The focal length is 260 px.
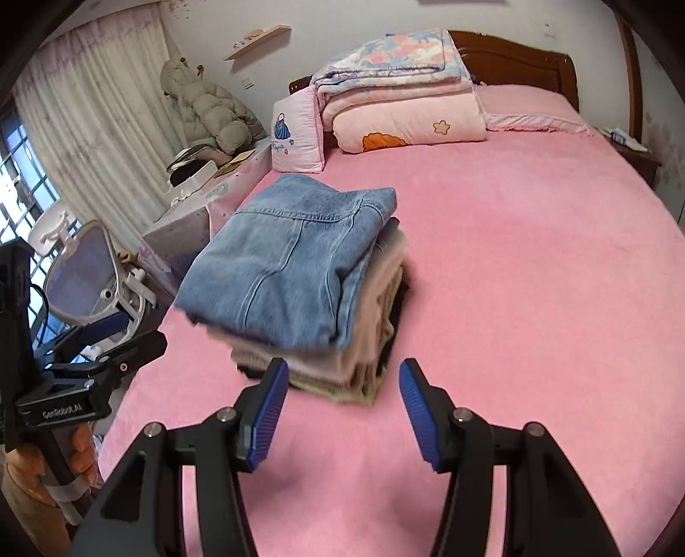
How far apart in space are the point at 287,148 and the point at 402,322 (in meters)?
0.981

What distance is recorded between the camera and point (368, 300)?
321mm

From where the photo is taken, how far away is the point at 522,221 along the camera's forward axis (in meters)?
0.509

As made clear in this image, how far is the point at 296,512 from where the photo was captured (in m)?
0.290

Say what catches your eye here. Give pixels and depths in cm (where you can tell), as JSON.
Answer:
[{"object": "white chair", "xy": [86, 274]}, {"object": "jeans", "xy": [282, 261], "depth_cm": 29.3}]

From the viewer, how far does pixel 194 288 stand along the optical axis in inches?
11.24

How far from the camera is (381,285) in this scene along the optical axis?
360mm

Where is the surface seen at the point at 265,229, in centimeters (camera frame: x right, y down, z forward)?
(-10.3, -8.7, 32.7)

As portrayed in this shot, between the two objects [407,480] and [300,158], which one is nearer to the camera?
[407,480]

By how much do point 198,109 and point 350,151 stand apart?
3.352ft

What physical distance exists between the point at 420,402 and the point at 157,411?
69.9cm

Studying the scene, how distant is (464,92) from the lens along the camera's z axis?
69.7 cm

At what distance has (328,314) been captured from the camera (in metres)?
0.241

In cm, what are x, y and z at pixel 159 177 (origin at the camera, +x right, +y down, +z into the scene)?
(-123.9, -79.6, 131.4)

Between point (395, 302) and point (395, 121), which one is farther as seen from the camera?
point (395, 121)

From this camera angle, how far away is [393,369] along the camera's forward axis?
407 millimetres

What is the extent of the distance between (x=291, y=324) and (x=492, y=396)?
300mm
